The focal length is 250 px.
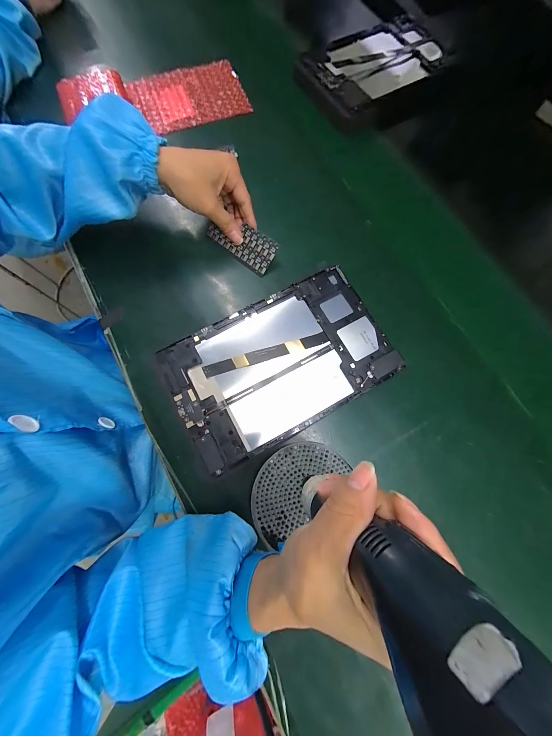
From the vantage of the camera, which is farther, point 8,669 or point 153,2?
point 153,2

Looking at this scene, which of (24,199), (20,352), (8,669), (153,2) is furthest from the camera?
(153,2)

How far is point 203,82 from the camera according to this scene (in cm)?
39.5

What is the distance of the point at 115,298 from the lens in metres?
0.321

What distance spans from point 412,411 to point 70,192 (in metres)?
0.430

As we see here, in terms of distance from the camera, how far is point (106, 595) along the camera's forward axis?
0.217m

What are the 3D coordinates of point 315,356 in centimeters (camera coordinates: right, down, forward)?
(4.4, -1.3, 27.6)

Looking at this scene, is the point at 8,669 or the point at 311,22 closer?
the point at 8,669

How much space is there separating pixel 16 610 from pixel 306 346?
0.311 m

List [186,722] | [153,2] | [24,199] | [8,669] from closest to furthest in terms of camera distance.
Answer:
[8,669] < [24,199] < [186,722] < [153,2]

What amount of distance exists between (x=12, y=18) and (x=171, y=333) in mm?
538

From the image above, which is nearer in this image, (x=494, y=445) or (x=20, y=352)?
(x=20, y=352)

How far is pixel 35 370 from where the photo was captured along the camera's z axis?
24.9cm

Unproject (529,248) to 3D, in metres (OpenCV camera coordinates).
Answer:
(0.596, -0.282, 0.581)

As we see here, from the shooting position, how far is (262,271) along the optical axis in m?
0.323

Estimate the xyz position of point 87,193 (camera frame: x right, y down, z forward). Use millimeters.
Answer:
(-189, -175, 248)

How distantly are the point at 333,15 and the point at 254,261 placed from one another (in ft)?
1.990

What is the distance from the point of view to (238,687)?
15.3 cm

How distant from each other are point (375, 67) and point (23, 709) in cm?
83.4

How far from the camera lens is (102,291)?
0.320 m

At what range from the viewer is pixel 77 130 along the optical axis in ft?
0.721

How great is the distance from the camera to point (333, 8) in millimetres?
489

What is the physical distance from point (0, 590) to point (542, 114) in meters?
0.919
